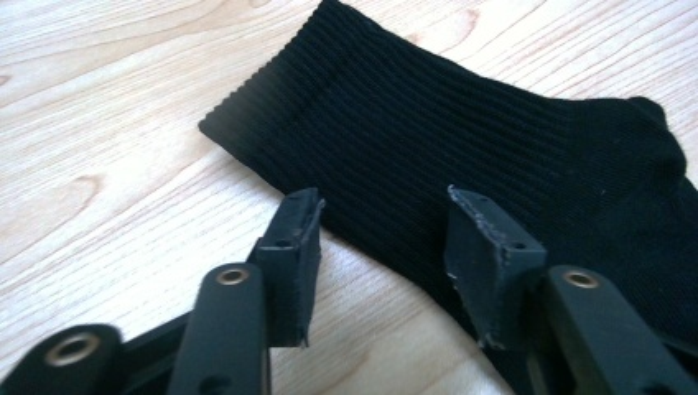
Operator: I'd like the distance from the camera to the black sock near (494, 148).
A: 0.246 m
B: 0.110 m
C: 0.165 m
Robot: B
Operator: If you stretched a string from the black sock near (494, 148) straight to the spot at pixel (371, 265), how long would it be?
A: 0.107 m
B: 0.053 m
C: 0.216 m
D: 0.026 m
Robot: B
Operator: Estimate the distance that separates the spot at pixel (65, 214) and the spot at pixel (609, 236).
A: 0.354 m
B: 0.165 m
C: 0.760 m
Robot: B
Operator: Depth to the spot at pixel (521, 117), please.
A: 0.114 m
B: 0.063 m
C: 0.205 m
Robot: A
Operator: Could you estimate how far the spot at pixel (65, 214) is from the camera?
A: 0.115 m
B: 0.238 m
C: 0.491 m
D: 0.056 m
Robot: A
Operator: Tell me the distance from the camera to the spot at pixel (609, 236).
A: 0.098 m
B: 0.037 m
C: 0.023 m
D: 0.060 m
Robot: A
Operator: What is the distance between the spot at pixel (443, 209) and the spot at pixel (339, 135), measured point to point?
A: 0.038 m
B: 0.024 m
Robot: A
